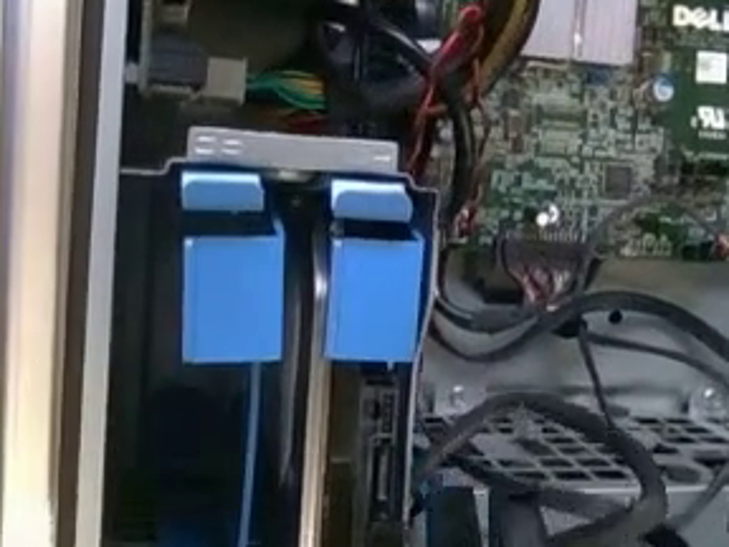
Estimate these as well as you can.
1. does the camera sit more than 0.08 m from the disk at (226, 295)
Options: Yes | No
Yes
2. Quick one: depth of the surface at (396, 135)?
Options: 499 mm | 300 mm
300 mm
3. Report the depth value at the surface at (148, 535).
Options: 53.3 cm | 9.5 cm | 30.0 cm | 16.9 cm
30.0 cm
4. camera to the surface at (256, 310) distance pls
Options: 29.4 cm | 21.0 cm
21.0 cm
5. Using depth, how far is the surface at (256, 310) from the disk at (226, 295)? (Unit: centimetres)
0.7 cm.
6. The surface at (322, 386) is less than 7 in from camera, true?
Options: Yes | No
No
